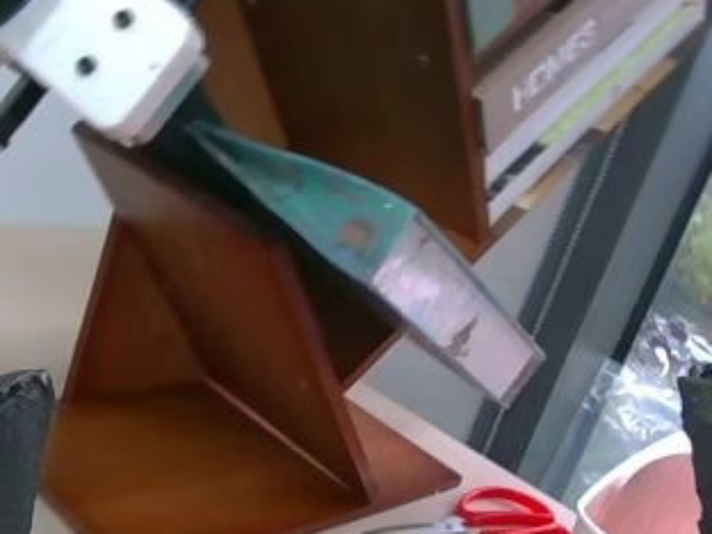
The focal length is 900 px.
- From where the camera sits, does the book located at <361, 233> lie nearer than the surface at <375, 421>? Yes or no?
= Yes.
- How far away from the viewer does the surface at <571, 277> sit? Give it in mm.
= 1062
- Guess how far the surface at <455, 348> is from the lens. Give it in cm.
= 38.1
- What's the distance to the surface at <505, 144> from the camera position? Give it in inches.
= 18.7
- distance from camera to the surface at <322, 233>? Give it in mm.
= 325
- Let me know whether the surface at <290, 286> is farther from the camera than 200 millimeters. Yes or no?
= Yes.
